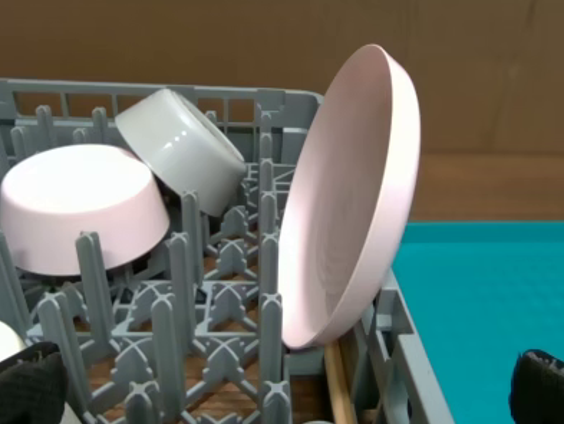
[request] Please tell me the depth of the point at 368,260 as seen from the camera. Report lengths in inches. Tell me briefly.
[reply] The range from the camera to the point at 368,260 is 7.9 in.
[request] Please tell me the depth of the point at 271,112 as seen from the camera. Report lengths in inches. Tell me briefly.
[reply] The range from the camera to the point at 271,112 is 19.7 in.
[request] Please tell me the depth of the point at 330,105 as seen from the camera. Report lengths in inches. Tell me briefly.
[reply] The range from the camera to the point at 330,105 is 13.0 in.
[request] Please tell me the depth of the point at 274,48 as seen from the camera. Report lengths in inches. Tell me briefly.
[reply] The range from the camera to the point at 274,48 is 21.6 in.
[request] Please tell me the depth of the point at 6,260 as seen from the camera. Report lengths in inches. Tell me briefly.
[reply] The range from the camera to the point at 6,260 is 10.7 in.
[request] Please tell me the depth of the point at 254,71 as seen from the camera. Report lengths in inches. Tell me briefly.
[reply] The range from the camera to the point at 254,71 is 22.2 in.
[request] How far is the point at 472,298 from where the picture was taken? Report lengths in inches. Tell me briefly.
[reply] Seen from the camera, the point at 472,298 lies at a depth of 14.6 in.
